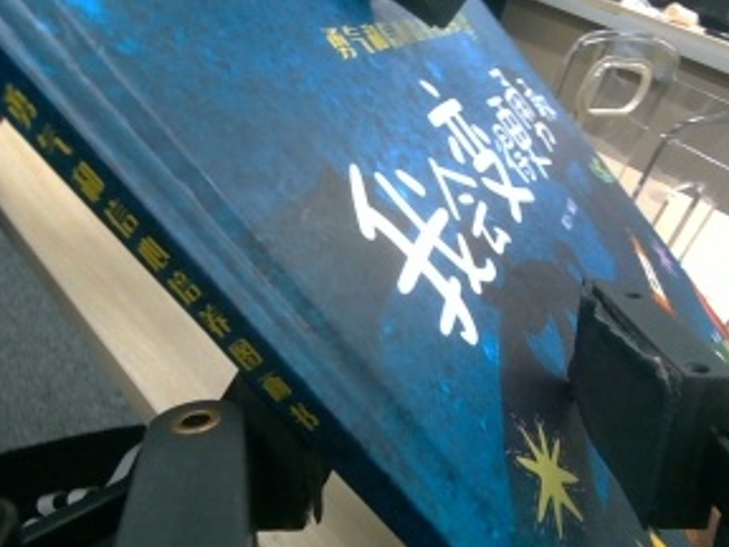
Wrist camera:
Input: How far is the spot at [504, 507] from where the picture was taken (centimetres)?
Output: 7.3cm.
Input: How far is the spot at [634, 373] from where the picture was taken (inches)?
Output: 3.0in.
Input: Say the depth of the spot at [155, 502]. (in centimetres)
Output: 5.6cm.
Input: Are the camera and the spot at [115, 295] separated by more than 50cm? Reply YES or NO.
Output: NO.
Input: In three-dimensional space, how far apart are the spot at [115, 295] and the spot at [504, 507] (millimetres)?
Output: 238mm.
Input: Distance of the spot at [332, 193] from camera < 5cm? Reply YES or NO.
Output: NO.
